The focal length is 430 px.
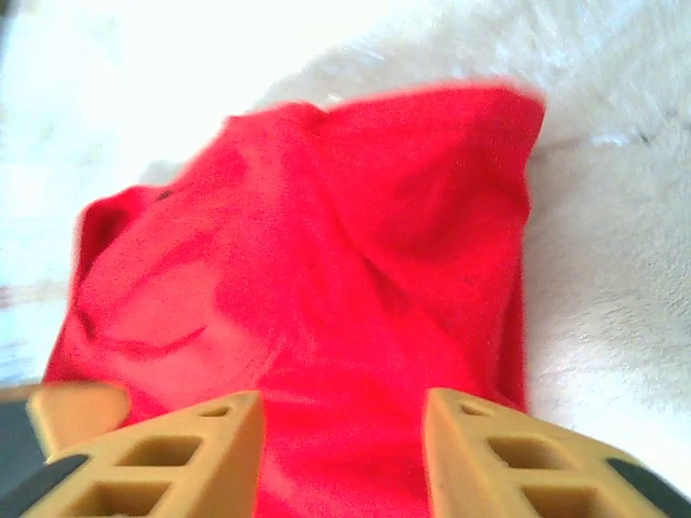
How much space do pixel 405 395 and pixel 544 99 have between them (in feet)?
0.295

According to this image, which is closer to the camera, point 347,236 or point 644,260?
point 644,260

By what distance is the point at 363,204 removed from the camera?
0.127 m

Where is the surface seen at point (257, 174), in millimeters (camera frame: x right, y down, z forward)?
(-30, -28, 147)

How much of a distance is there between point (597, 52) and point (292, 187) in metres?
0.090

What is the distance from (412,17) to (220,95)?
4.30 inches

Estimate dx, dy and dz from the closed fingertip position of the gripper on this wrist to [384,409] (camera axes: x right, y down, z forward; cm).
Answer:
(1.2, 1.2, 3.4)

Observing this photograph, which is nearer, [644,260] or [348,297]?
[644,260]

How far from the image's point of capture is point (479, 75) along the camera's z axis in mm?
122

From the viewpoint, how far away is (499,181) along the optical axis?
117 mm

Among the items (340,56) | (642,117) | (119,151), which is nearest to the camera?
(642,117)

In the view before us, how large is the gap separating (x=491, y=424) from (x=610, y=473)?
0.74 inches

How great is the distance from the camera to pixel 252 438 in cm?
8.3

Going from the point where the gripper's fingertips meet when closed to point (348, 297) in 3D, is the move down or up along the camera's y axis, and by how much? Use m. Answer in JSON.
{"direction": "up", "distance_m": 0.021}

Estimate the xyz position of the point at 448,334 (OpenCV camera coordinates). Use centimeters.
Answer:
(2.9, 2.1, 11.8)

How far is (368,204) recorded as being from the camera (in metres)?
0.126

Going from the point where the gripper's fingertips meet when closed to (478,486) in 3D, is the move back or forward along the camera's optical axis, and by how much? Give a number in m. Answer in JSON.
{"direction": "back", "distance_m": 0.034}

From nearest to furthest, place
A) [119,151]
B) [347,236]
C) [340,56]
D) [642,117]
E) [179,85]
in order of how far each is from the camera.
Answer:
[642,117]
[347,236]
[340,56]
[179,85]
[119,151]

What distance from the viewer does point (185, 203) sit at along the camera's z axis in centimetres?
17.2

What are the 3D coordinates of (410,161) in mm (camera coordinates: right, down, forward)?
(19, -27, 121)

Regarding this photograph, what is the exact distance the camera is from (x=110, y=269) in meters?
0.193

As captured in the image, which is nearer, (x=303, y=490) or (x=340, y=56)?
(x=303, y=490)

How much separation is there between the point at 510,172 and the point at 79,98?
0.349 metres

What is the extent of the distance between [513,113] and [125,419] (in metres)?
0.213

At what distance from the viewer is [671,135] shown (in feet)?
0.311

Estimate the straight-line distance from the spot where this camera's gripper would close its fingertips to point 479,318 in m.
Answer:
0.046

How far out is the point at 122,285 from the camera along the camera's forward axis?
191 millimetres
